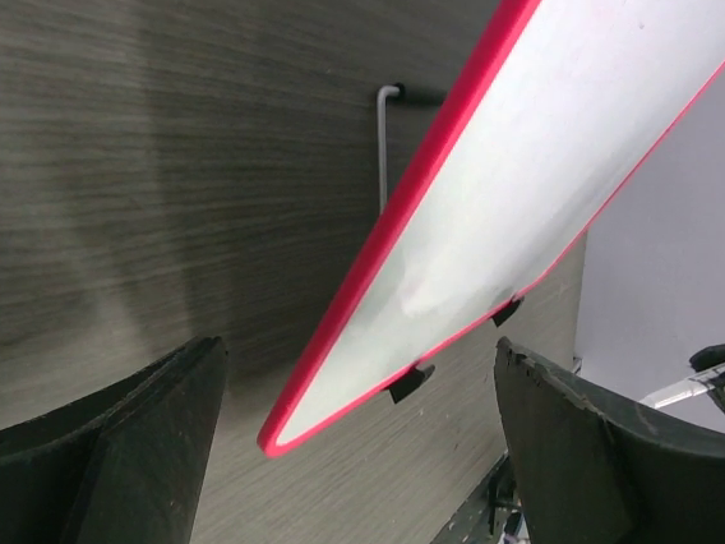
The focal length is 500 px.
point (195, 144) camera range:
18.1 cm
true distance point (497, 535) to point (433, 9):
52.1 cm
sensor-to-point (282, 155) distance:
21.6 cm
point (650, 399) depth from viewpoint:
25.6 cm
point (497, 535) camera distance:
54.2 cm
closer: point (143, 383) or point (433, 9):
Point (143, 383)
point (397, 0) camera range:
27.2 cm
